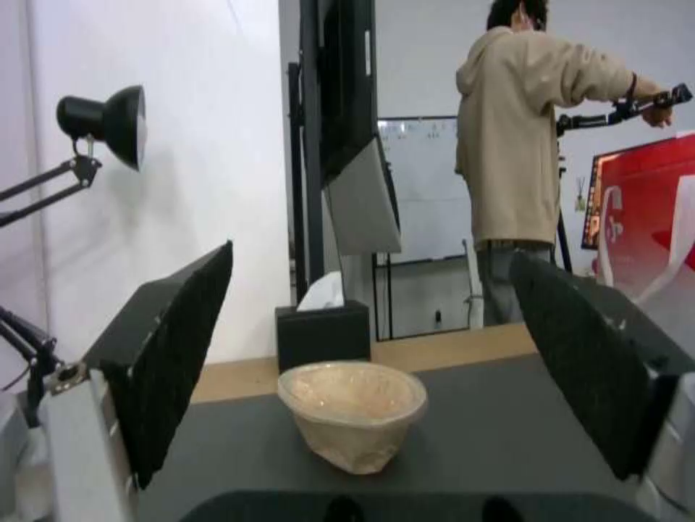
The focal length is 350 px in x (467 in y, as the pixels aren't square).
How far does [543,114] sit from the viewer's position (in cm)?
138.6

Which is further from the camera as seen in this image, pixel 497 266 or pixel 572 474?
pixel 497 266

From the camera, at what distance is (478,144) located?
149.6 centimetres

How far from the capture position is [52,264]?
2.700ft

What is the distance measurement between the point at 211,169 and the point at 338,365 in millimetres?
570

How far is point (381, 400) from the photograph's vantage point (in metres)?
0.500

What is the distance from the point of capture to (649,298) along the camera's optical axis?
532 millimetres

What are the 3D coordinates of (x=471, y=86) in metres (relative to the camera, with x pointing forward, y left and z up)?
(1.518, -0.539, 0.566)

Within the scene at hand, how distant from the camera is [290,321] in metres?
0.761

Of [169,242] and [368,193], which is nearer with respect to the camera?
[169,242]

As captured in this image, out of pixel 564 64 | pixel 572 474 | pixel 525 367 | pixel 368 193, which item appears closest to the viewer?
pixel 572 474

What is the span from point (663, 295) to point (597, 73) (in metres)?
0.992

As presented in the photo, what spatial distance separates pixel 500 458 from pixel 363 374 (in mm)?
201

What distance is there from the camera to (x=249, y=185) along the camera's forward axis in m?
0.918

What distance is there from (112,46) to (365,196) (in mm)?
1348

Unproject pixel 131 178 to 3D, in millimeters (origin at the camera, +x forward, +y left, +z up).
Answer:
(859, 527, 153)

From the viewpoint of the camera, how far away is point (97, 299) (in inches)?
33.32
